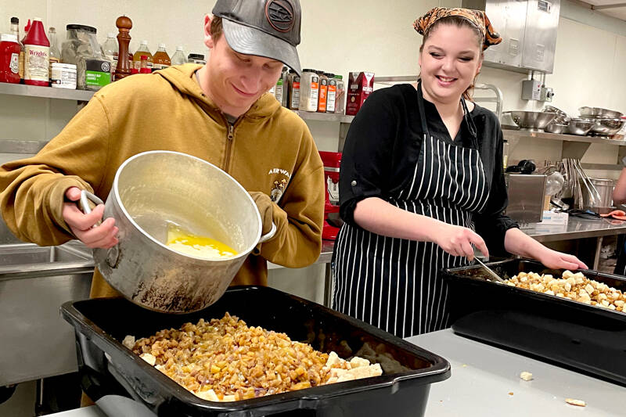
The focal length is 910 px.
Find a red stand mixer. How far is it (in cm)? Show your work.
Location: (331, 194)
Endpoints: (331, 152), (331, 239)
Size in pixels = 239 - 152 = 87 px
Physical size ≈ 32.5 cm
Depth = focal length * physical size / size in pixels = 910 * 32.5 / 87 = 339.9 cm
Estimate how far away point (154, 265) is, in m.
1.486
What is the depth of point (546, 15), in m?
4.680
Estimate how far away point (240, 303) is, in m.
1.777
